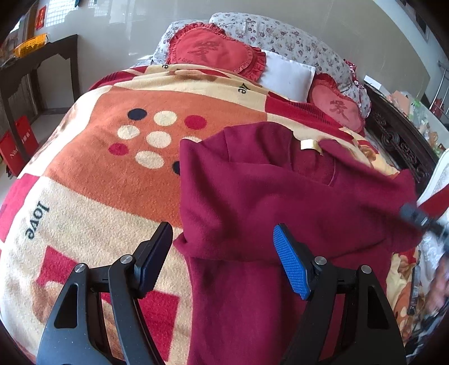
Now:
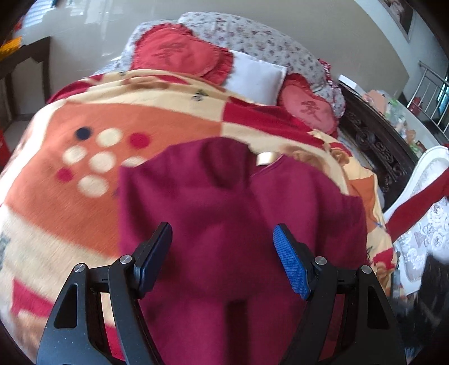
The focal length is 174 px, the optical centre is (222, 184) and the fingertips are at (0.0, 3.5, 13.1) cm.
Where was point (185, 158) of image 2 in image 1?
[242, 137]
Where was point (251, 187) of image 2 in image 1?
[296, 168]
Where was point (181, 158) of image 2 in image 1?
[239, 137]
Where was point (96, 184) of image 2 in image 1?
[152, 158]
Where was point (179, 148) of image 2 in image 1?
[236, 129]
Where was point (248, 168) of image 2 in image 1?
[292, 152]
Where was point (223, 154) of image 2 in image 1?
[274, 137]
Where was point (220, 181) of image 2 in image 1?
[272, 160]
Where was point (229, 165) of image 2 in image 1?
[279, 147]
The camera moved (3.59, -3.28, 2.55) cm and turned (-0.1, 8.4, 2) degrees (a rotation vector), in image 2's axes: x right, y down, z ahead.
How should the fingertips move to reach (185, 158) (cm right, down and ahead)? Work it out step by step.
In image 1: (242, 137)
Lens distortion: small
With the camera's turn undone = (242, 137) rotated by (0.1, -8.4, -2) degrees = (215, 137)
Shift in x = 215 - 185 = 30 px
Pixels from centre = 215 - 222 = -7 px
Depth = (focal length · move right - pixels from centre · move ahead) / shift = (174 · 3.59 - (-7) · 2.55) / 30 = (624.66 - (-17.85)) / 30 = 642.51 / 30 = 21.4 cm
Right of the camera = (x - centre x) · depth / focal length = (185 - 222) · 21.4 / 174 = -4.6 cm
Down from the camera = (y - centre y) · depth / focal length = (158 - 184) · 21.4 / 174 = -3.2 cm
Offset = (right, down, depth) - fingertips = (-4.6, -3.2, 21.4) - (0.0, 3.5, 13.1) = (-4.6, -6.7, 8.3) cm
If I closed now, would that point be between the fingertips? no
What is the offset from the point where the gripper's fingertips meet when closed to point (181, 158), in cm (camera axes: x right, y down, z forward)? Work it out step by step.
In image 1: (239, 137)
Lens distortion: small
With the camera's turn undone = (239, 137) rotated by (0.1, -8.4, -2) degrees = (212, 137)
Shift in x = 212 - 181 = 31 px
Pixels from centre = 212 - 222 = -10 px
Depth = (focal length · move right - pixels from centre · move ahead) / shift = (174 · 3.59 - (-10) · 2.55) / 31 = (624.66 - (-25.5)) / 31 = 650.16 / 31 = 21.0 cm
Right of the camera = (x - centre x) · depth / focal length = (181 - 222) · 21.0 / 174 = -4.9 cm
Down from the camera = (y - centre y) · depth / focal length = (158 - 184) · 21.0 / 174 = -3.1 cm
Offset = (right, down, depth) - fingertips = (-4.9, -3.1, 21.0) - (0.0, 3.5, 13.1) = (-4.9, -6.6, 7.9) cm
If I closed now, would that point be between the fingertips? no
